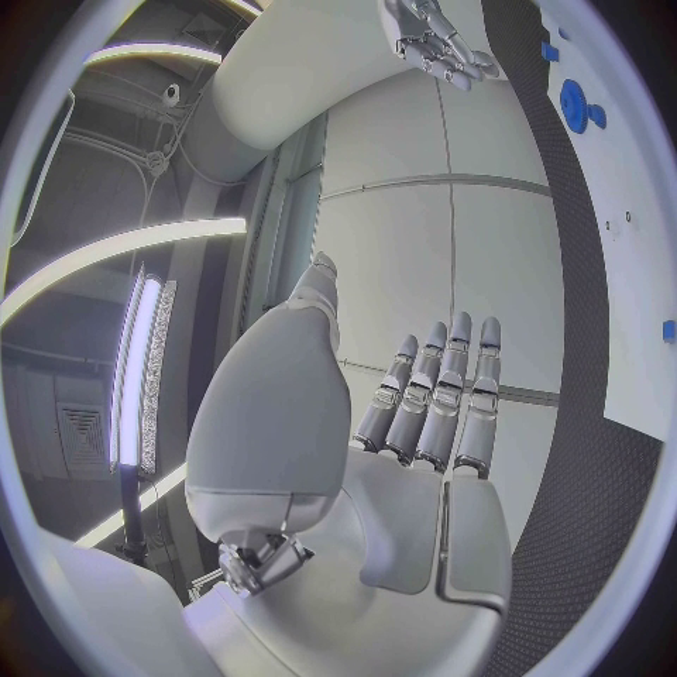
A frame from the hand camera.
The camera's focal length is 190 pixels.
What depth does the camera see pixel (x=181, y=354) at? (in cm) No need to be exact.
Approximately 154 cm.

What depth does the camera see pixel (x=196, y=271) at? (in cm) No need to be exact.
Approximately 162 cm.

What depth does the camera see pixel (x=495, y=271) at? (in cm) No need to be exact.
Approximately 74 cm.

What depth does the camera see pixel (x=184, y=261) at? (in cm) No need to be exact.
Approximately 149 cm.

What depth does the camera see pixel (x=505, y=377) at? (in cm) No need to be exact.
Approximately 71 cm.

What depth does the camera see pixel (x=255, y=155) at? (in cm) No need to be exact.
Approximately 145 cm.

